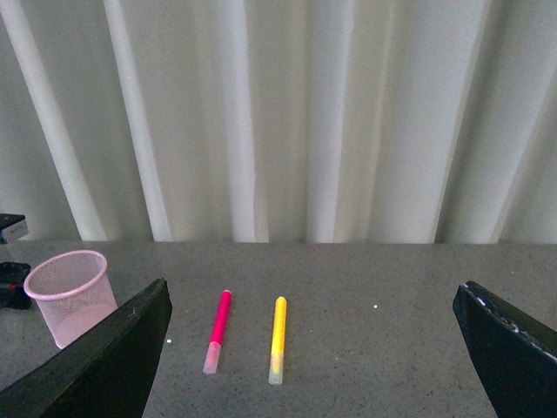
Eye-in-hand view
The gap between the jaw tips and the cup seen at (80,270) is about 44.4 cm.
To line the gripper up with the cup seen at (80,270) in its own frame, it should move 26.9 cm left and 22.1 cm down.
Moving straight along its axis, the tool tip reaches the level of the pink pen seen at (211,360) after 19.6 cm.
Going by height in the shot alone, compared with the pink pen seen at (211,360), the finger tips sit higher.
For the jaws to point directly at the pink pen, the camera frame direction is down.
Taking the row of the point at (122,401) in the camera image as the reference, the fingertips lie above it.
